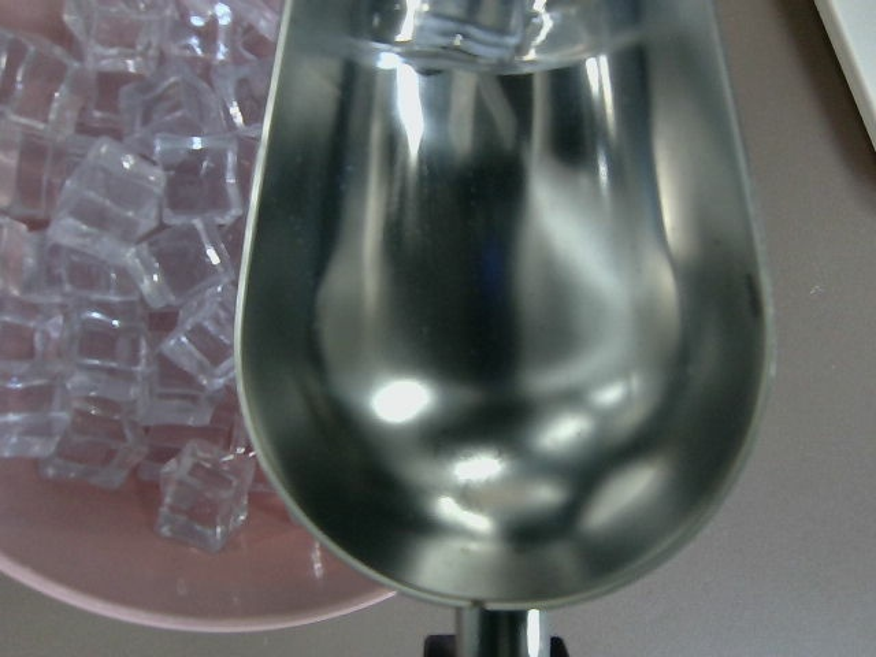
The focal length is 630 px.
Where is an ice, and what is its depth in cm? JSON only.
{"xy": [205, 482], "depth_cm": 19.4}
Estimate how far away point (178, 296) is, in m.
0.190
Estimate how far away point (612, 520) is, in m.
0.123
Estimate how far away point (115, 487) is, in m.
0.189
